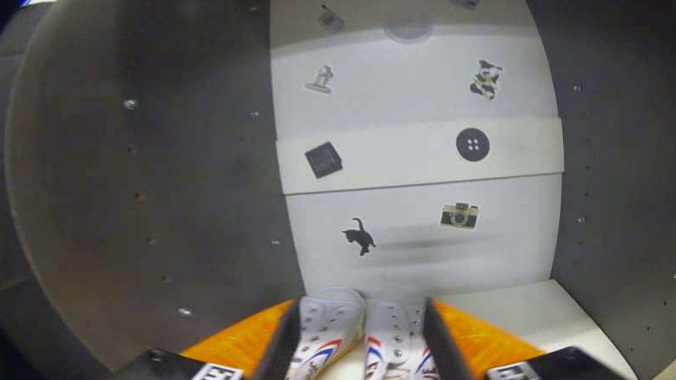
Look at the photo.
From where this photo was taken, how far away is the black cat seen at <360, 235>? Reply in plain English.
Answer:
Along the camera's viewing axis, the black cat seen at <360, 235> is 322 mm out.
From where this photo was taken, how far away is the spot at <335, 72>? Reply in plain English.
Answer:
Along the camera's viewing axis, the spot at <335, 72> is 294 mm out.
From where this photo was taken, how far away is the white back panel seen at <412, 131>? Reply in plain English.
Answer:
Along the camera's viewing axis, the white back panel seen at <412, 131> is 287 mm out.
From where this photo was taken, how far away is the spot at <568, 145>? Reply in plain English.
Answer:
Along the camera's viewing axis, the spot at <568, 145> is 230 mm out.
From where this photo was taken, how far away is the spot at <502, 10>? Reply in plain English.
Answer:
Along the camera's viewing axis, the spot at <502, 10> is 229 mm out.
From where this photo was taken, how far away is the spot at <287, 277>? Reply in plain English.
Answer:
Along the camera's viewing axis, the spot at <287, 277> is 312 mm out.
